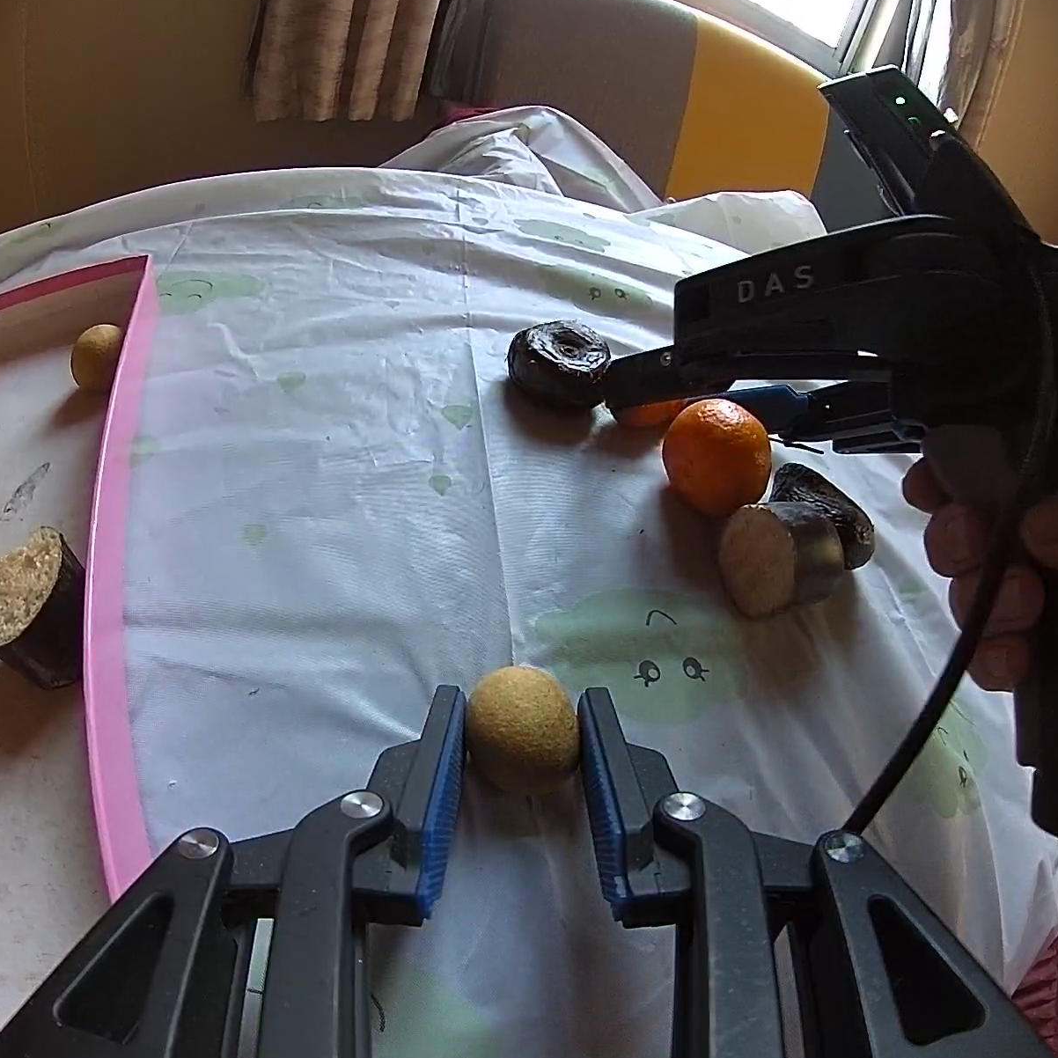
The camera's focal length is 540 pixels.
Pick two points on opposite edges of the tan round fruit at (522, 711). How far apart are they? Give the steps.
Real size: about 2.8 cm
Edge pixels: (522, 666), (522, 794)
Size in the image = 794 - 666 = 128 px
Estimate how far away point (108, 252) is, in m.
0.212
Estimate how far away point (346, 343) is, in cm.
20.4
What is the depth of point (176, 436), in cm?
15.6
